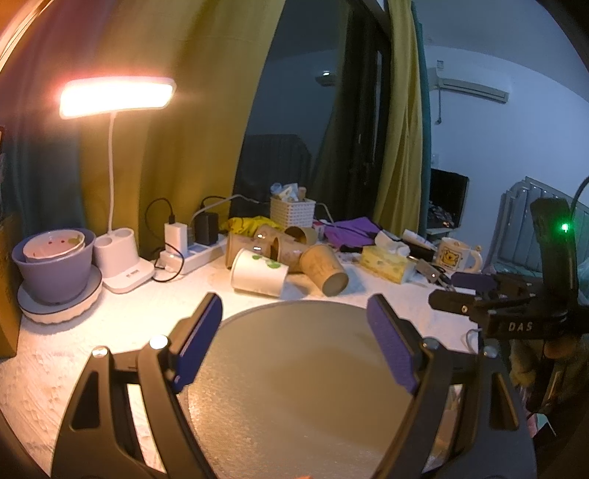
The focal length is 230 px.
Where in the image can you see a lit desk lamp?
[117, 97]

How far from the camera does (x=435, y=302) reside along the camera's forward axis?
0.17m

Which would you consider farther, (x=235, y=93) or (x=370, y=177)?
(x=370, y=177)

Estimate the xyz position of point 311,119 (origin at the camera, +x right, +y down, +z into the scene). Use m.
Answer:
(0.085, -0.609, 1.032)

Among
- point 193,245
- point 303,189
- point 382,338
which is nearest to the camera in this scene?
point 382,338

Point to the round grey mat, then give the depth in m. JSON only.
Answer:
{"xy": [294, 369], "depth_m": 0.219}

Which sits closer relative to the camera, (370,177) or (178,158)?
(178,158)

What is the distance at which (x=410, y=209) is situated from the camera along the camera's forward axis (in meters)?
1.15

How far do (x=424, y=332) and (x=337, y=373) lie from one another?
0.17m

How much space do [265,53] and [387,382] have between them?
2.075 ft

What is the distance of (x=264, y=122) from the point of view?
809 millimetres

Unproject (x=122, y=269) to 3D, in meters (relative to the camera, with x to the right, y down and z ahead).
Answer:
(-0.299, 0.053, 0.309)

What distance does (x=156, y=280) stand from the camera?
33.9cm

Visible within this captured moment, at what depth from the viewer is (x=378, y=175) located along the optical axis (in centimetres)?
114.4

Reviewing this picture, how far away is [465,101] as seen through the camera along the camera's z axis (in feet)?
4.69

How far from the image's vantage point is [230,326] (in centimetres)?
27.2

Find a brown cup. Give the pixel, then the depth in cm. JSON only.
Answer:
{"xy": [324, 269], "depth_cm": 37.5}

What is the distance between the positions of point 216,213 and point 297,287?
236 millimetres

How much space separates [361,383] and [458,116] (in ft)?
7.88

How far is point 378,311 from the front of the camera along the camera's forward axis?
0.328 ft
